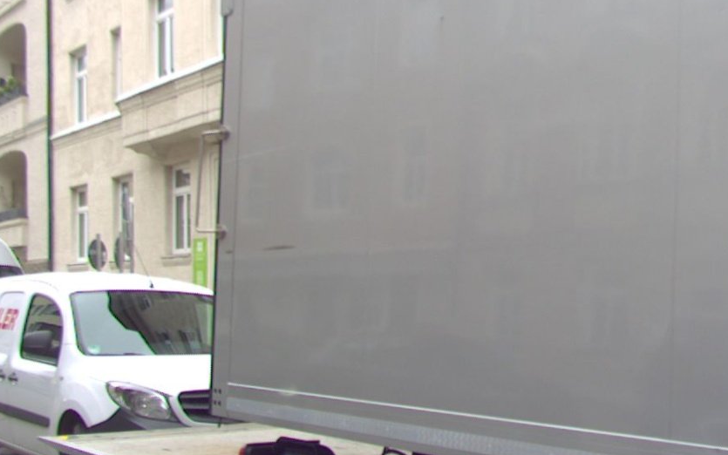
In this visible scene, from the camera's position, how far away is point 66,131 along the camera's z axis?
25.5m

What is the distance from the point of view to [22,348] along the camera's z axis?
6948 mm

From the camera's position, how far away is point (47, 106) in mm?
26660

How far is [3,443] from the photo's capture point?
796 centimetres

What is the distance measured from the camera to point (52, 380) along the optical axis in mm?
6989

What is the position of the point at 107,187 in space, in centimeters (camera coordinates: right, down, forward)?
(-619, -86, 2313)

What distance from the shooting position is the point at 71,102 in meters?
25.5

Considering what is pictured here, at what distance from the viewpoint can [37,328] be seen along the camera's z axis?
7.74 metres

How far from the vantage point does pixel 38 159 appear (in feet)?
89.0

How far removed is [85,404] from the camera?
21.2 ft
